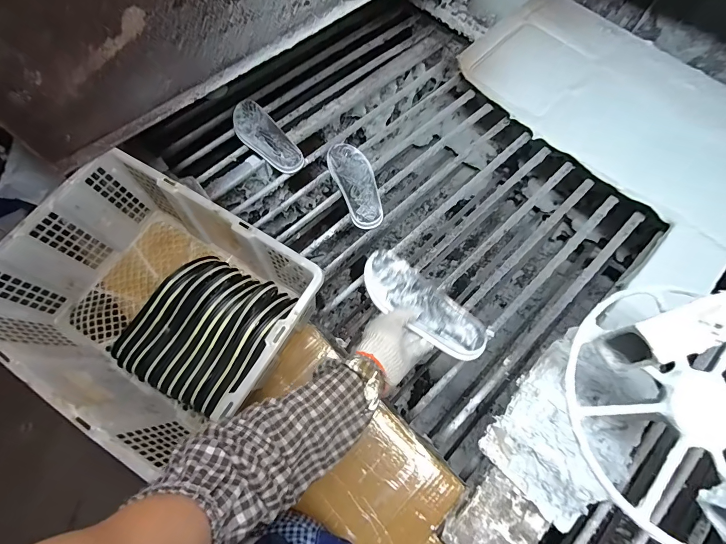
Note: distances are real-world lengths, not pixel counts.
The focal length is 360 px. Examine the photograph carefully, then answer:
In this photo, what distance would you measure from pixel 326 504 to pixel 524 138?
3.021 feet

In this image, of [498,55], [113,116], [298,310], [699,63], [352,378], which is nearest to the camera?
[352,378]

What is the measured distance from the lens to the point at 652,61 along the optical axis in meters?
0.953

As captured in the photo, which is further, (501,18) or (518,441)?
(501,18)

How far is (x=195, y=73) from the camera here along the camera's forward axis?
67.5 centimetres

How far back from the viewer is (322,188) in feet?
3.599

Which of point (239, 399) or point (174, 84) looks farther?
point (174, 84)

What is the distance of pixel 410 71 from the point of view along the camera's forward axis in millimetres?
1057

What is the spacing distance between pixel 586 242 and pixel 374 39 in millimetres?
947

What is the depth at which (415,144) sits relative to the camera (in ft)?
4.194

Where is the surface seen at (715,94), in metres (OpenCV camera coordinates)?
(0.892, -0.450, 0.899)

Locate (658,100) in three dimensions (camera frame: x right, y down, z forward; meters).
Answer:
(0.739, -0.430, 0.887)

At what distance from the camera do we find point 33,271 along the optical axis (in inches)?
24.55

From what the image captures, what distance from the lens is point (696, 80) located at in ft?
3.015

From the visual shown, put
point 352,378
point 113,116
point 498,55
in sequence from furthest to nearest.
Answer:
point 498,55, point 113,116, point 352,378

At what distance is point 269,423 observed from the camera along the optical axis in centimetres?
40.0

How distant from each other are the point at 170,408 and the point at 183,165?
1.881 ft

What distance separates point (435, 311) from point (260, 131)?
2.096 ft

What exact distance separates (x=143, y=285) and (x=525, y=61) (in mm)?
1088

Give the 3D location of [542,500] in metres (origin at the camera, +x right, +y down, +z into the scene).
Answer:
(0.269, 0.342, 0.531)

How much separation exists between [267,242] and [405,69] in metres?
0.786

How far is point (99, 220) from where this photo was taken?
67.7 centimetres

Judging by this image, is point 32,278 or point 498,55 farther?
point 498,55
